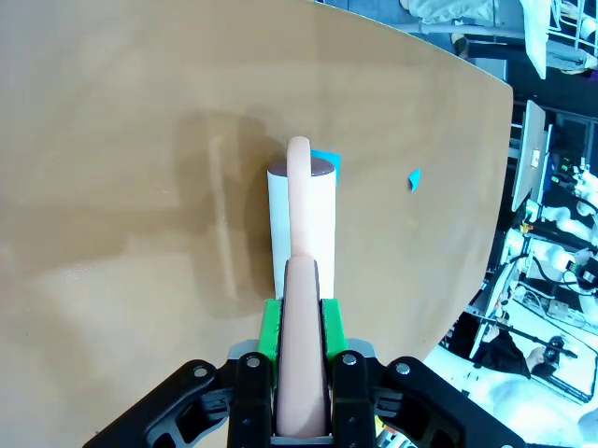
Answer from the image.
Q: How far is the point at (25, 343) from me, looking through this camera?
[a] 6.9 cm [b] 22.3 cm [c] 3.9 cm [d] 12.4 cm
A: [d]
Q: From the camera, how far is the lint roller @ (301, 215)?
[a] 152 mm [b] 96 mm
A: [a]
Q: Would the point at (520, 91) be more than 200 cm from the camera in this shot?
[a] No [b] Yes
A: [b]
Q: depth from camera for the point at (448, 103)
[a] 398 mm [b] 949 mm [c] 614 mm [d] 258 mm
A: [a]
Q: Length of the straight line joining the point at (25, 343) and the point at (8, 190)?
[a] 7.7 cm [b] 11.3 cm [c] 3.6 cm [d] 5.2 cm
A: [a]
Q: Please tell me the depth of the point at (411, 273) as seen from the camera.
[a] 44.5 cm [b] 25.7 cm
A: [a]
